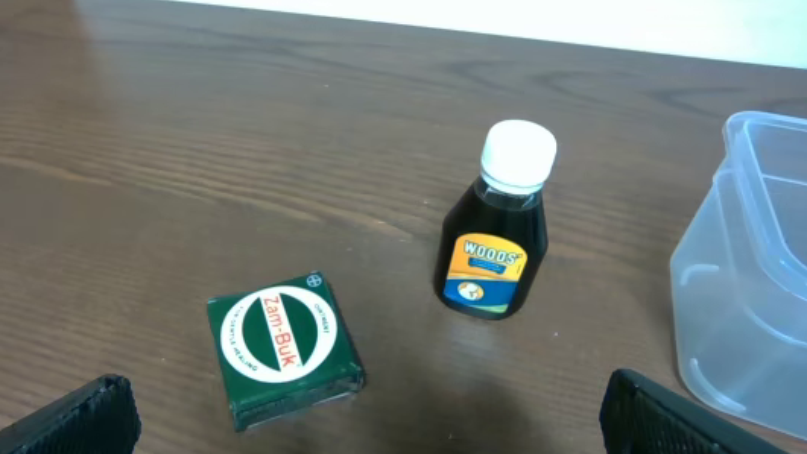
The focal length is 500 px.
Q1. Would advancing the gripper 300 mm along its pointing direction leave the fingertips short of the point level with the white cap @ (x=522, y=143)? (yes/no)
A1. no

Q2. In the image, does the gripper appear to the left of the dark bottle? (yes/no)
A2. yes

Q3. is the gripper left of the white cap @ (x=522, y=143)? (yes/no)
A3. yes

